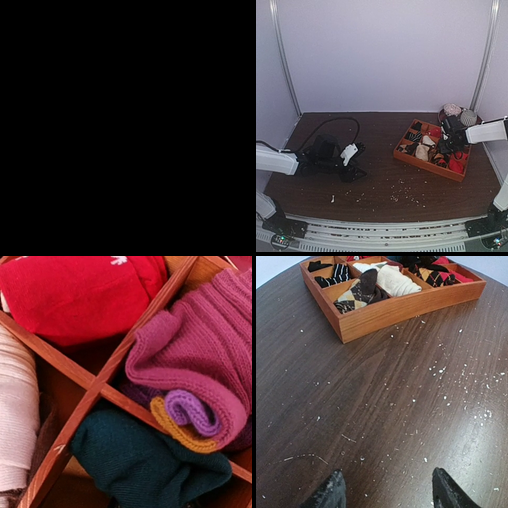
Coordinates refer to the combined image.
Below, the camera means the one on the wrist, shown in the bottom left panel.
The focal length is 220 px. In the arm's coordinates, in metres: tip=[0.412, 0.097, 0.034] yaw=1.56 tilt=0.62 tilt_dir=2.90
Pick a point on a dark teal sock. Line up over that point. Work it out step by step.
Dark teal sock: pixel (148, 466)
Where the gripper would land: (154, 499)
Gap right in the picture ≈ -0.005 m
Gap up in the picture ≈ 0.020 m
Picture right, in the arm's axes = (cos(yaw), sin(yaw)) = (cos(1.56), sin(1.56)) = (0.011, 1.000)
Picture up, in the arm's axes = (-sin(yaw), cos(yaw)) = (-1.000, 0.011)
Move = gap right × picture right + gap up × picture up = -0.005 × (0.011, 1.000) + 0.020 × (-1.000, 0.011) = (-0.020, -0.005) m
Target = tip + move = (0.412, 0.097) + (-0.020, -0.005) = (0.392, 0.092) m
Length of the move = √((-0.020)² + (-0.005)²) = 0.021 m
Already lined up (within 0.02 m)? 0.021 ≥ 0.02, so no
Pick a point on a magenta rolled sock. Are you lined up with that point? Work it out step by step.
Magenta rolled sock: pixel (230, 352)
Where the gripper would land: (154, 499)
Gap right in the picture ≈ 0.027 m
Gap up in the picture ≈ 0.062 m
Picture right, in the arm's axes = (cos(yaw), sin(yaw)) = (cos(1.56), sin(1.56)) = (0.011, 1.000)
Picture up, in the arm's axes = (-sin(yaw), cos(yaw)) = (-1.000, 0.011)
Move = gap right × picture right + gap up × picture up = 0.027 × (0.011, 1.000) + 0.062 × (-1.000, 0.011) = (-0.062, 0.028) m
Target = tip + move = (0.412, 0.097) + (-0.062, 0.028) = (0.350, 0.125) m
Length of the move = √((-0.062)² + 0.028²) = 0.068 m
Lined up (within 0.02 m)? 0.068 ≥ 0.02, so no
